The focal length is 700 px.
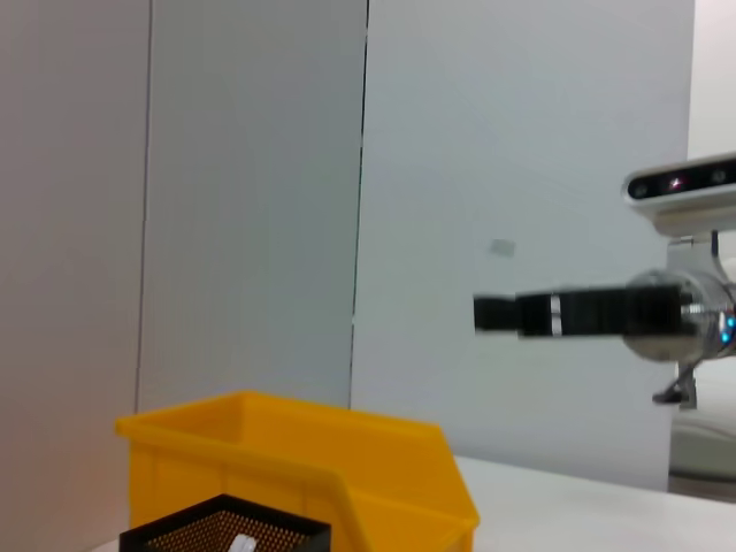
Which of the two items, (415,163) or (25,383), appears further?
(415,163)

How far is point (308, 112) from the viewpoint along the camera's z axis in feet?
2.740

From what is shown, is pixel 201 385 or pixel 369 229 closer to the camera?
pixel 201 385

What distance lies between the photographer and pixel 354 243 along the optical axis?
0.963 meters

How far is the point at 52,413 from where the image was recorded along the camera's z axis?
0.527 metres

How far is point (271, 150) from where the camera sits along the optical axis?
0.769m

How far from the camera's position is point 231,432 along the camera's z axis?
58.5 cm

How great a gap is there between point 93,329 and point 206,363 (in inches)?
5.79

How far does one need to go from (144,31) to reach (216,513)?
412mm

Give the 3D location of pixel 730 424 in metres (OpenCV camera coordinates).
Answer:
(1.319, 0.519, 2.517)

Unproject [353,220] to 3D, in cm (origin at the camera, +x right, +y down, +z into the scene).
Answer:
(-0.8, -8.1, 95.5)

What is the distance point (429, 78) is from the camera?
0.925 metres

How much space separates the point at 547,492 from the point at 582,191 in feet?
1.173

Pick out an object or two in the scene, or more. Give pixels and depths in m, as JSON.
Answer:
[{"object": "trash can", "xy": [345, 454], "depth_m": 0.550}]

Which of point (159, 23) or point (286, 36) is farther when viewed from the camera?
point (286, 36)

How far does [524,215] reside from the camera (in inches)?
34.76

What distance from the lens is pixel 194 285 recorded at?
662mm

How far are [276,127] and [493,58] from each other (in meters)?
0.309
